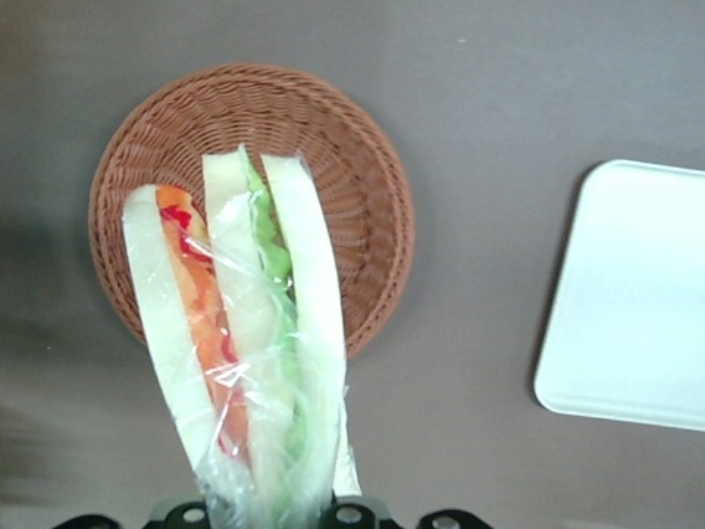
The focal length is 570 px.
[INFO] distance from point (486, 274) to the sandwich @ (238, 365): 47.7 cm
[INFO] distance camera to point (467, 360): 60.4 cm
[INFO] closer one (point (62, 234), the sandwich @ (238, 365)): The sandwich @ (238, 365)
